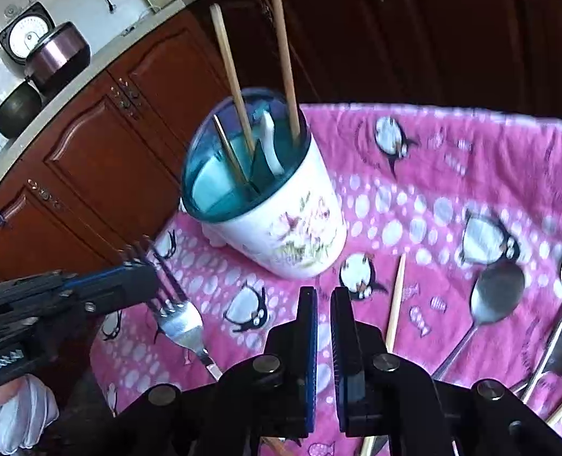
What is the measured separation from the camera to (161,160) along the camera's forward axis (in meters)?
1.205

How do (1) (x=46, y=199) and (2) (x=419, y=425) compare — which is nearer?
(2) (x=419, y=425)

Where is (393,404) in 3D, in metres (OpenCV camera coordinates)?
(0.025, 0.042, 0.067)

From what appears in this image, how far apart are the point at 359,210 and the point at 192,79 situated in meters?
1.138

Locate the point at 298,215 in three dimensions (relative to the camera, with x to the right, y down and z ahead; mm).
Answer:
(13, -9, 248)

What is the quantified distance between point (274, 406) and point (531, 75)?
94.2cm

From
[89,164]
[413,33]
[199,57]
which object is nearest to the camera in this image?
[413,33]

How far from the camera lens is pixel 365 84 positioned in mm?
1000

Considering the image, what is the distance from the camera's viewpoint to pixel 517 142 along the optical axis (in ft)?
0.697

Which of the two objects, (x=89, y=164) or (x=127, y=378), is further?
(x=89, y=164)

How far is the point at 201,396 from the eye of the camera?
0.250 ft

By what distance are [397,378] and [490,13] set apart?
0.866 m

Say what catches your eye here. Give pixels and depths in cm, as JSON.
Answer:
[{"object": "loose chopstick", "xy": [392, 311], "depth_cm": 24.2}]

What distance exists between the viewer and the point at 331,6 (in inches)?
31.89

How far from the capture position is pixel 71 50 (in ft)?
2.962

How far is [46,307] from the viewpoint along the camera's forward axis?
11.9cm

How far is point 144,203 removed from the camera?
3.929 ft

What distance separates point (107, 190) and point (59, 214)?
198 mm
